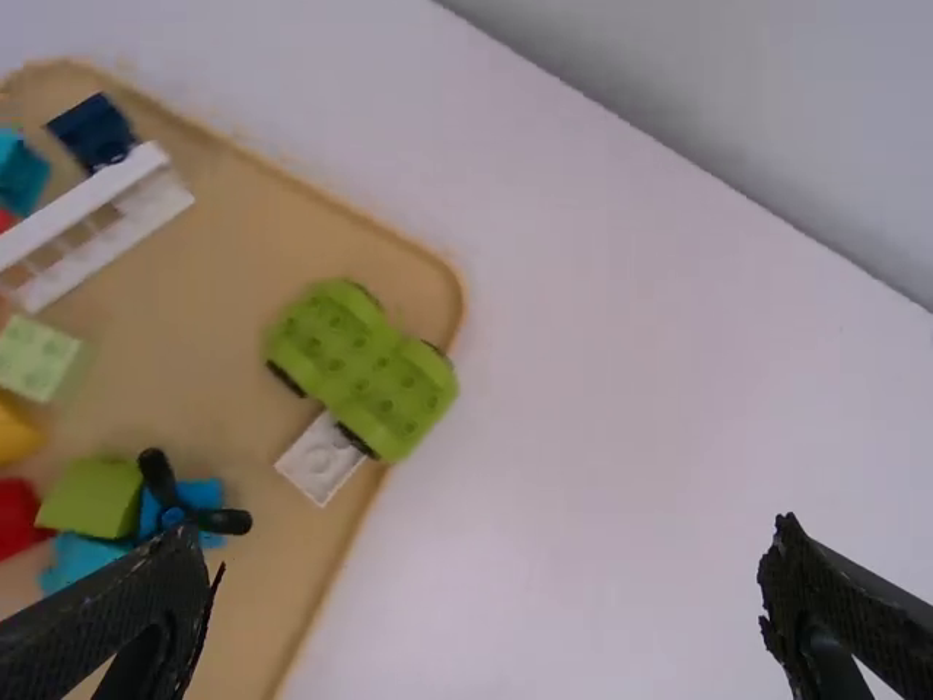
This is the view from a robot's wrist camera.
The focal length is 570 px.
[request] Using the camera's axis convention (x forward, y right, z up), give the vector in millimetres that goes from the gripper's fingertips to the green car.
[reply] (190, -59, 28)
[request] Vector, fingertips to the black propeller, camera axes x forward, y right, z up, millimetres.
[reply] (164, -140, -34)
